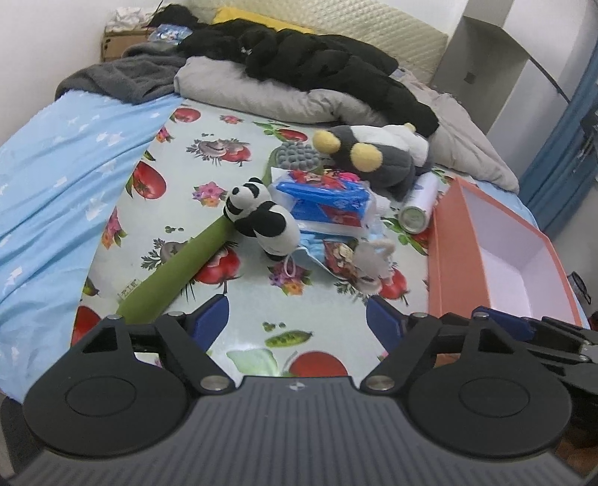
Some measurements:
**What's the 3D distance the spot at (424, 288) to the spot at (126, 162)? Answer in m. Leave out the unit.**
0.547

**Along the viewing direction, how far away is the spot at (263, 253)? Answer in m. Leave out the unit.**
0.382

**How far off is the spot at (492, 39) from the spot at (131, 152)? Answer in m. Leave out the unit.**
2.495

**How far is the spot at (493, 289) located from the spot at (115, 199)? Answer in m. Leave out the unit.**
0.699

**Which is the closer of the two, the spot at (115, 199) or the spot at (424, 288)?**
spot at (115, 199)

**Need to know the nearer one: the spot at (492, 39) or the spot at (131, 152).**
spot at (131, 152)

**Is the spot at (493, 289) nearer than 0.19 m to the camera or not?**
no

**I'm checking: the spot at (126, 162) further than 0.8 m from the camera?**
no

